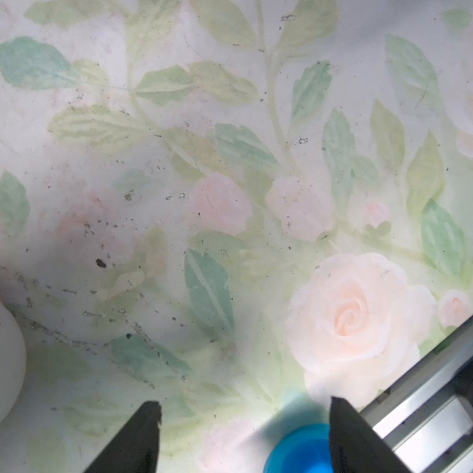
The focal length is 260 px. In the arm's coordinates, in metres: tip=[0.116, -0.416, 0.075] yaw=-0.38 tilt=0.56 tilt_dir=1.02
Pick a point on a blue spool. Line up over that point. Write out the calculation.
Blue spool: pixel (300, 454)
Spot straight below the gripper: (232, 351)
Offset right in the picture ≈ 0.037 m
Offset up in the picture ≈ -0.051 m
Picture right, in the arm's axes = (cos(yaw), sin(yaw)) = (cos(-0.38), sin(-0.38)) = (0.929, -0.371)
Picture up, in the arm's axes = (-sin(yaw), cos(yaw)) = (0.371, 0.929)
Move = offset right × picture right + offset up × picture up = 0.037 × (0.929, -0.371) + (-0.051) × (0.371, 0.929) = (0.015, -0.061) m
Goal = tip + move = (0.116, -0.416) + (0.015, -0.061) = (0.131, -0.477) m
Length of the move = √(0.015² + (-0.061)²) = 0.063 m
Already lined up (within 0.02 m)? 0.063 ≥ 0.02, so no
